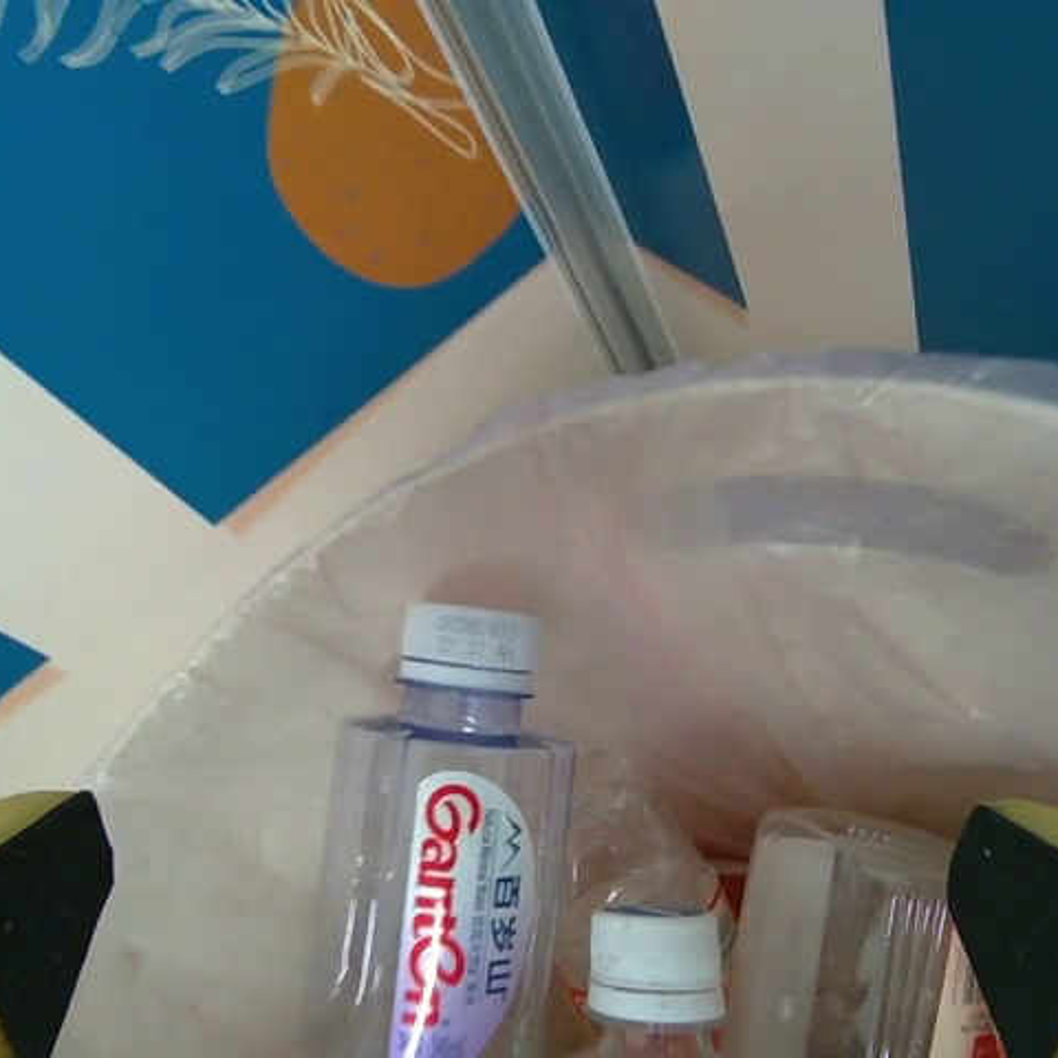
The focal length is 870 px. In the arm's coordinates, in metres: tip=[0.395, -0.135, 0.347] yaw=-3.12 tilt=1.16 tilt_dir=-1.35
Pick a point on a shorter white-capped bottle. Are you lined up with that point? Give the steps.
Shorter white-capped bottle: pixel (653, 979)
Spot straight below the gripper: (800, 1034)
Offset right in the picture ≈ -0.023 m
Offset up in the picture ≈ 0.006 m
Picture right, in the arm's axes = (cos(yaw), sin(yaw)) = (cos(-3.12), sin(-3.12)) = (-1.000, -0.022)
Picture up, in the arm's axes = (-sin(yaw), cos(yaw)) = (0.022, -1.000)
Move = offset right × picture right + offset up × picture up = -0.023 × (-1.000, -0.022) + 0.006 × (0.022, -1.000) = (0.023, -0.005) m
Goal = tip + move = (0.395, -0.135) + (0.023, -0.005) = (0.418, -0.140) m
Distance to move = √(0.023² + (-0.005)²) = 0.024 m
Lined up (within 0.02 m)? 0.024 ≥ 0.02, so no
